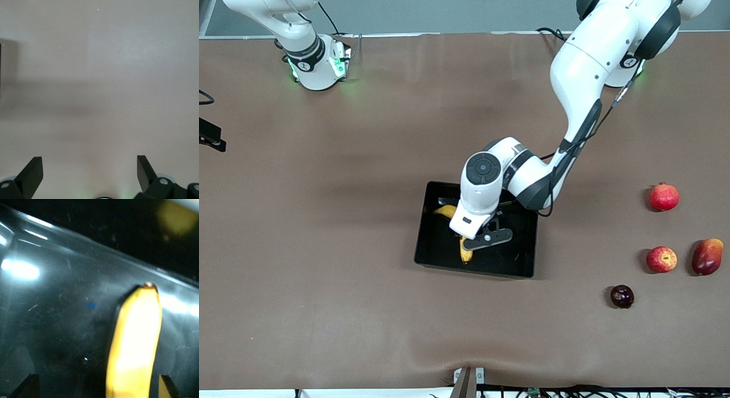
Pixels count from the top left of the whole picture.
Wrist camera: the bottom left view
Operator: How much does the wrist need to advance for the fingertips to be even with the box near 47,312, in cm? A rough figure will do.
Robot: Roughly 3 cm
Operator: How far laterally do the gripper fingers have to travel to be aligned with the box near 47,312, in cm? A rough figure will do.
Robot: 5 cm to the left
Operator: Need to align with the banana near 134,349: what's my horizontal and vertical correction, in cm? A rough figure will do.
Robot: 3 cm to the right, 3 cm up
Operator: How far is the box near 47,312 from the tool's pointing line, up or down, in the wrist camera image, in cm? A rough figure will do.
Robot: 6 cm up
